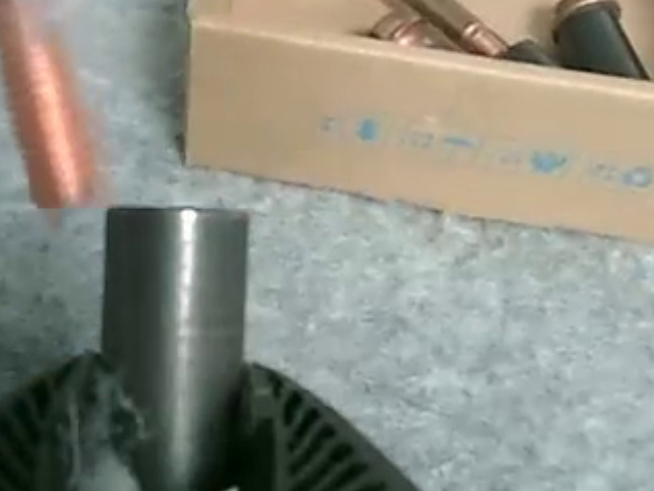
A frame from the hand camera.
sensor-to-box seen at (256, 108) distance (metres): 0.226
the point at (357, 230) vs the sleeve seen at (176, 312) closest: sleeve seen at (176, 312)
the point at (496, 75) depth estimate (metres): 0.211
the point at (199, 31) camera distance (metres): 0.208
the point at (644, 147) depth value (metres): 0.225
distance between the point at (605, 93) and the point at (201, 95) (metres): 0.092
